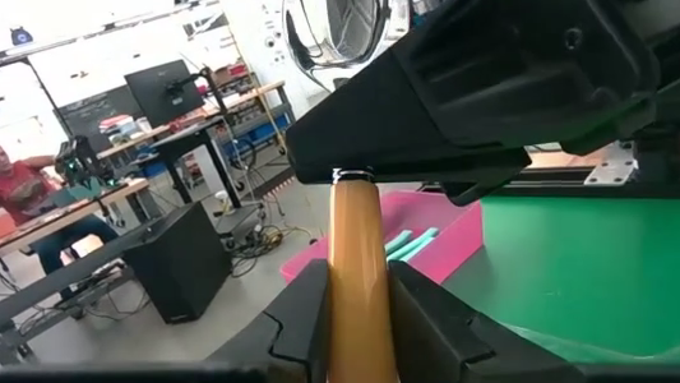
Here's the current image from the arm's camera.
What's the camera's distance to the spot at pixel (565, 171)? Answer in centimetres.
Roughly 69.2 centimetres.
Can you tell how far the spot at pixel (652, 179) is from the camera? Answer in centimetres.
It's 56.6 centimetres away.
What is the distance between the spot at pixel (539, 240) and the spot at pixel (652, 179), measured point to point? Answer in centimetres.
Around 16.7 centimetres, point to point.
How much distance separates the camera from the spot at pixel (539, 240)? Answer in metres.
Depth: 0.574 metres.
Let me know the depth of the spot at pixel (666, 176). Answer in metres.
Around 0.555 metres.
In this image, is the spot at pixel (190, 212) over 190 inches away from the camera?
nope
